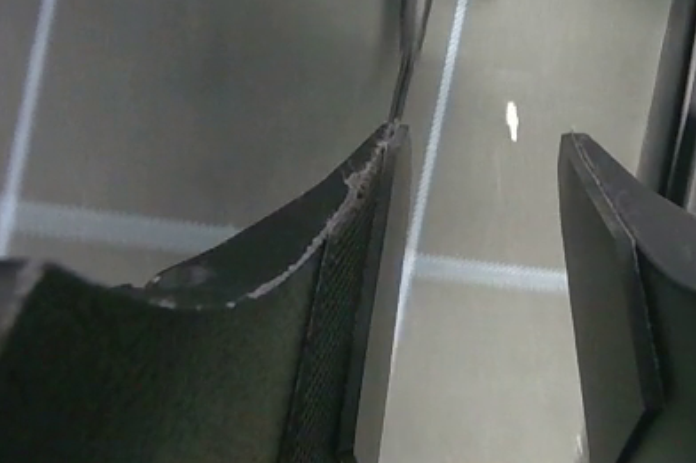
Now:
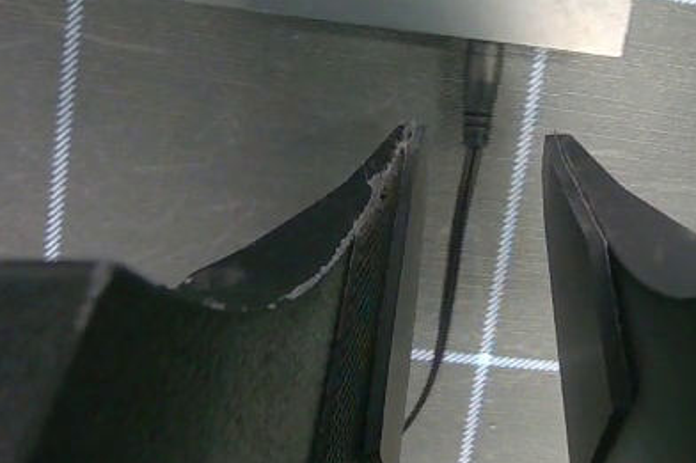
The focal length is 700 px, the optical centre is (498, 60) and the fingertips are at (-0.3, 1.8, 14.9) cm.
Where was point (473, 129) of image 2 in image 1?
[408, 50]
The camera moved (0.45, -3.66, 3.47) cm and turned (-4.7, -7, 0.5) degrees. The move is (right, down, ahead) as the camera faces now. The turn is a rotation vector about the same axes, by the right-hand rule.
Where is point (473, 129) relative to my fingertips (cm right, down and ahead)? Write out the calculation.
Same point in image 1: (408, 50)
Lens distortion: small
Corrected for the turn = (408, 50) rotated by (4.7, 7, -0.5) degrees = (494, -7)
Shift in y = -7 - 129 = -136 px
Pixels from centre = -7 - 60 = -67 px
Depth = (focal length * move down - pixels from centre * move ahead) / shift = (700 * (-3.66) - (-67) * 3.47) / (-136) = (-2562 - (-232.49)) / (-136) = -2329.51 / (-136) = 17.1 cm
Right of the camera = (x - centre x) * depth / focal length = (473 - 498) * 17.1 / 700 = -0.6 cm
Down from the camera = (y - centre y) * depth / focal length = (129 - 60) * 17.1 / 700 = 1.7 cm
From the fingertips = (right, down, depth) - fingertips = (-0.6, 1.7, 17.1) - (-0.3, 1.8, 14.9) = (-0.3, -0.1, 2.2) cm
Would the fingertips close on that exact spot? maybe
